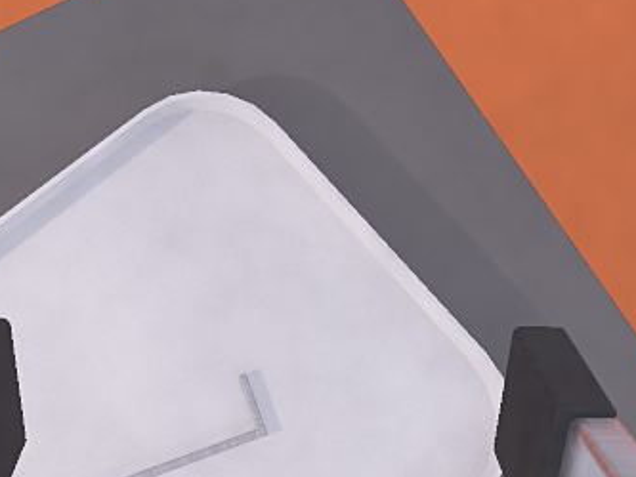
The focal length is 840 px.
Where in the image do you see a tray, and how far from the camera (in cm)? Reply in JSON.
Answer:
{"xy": [151, 380], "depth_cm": 30.0}

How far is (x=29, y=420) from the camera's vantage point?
28.7cm

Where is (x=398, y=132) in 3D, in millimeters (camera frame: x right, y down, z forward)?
(32, -43, 350)

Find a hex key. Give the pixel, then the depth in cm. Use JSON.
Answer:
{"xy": [195, 455], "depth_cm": 29.2}

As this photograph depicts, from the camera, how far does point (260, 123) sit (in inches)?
12.90

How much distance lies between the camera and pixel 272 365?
310 millimetres

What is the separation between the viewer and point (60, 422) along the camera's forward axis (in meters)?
0.29

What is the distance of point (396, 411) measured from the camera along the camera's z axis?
1.032 ft

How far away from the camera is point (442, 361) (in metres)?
0.32

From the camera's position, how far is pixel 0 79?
32.3 centimetres

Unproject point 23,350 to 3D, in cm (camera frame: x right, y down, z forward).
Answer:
(-10.5, 4.0, 29.3)

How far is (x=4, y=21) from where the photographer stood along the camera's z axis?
4.197 ft
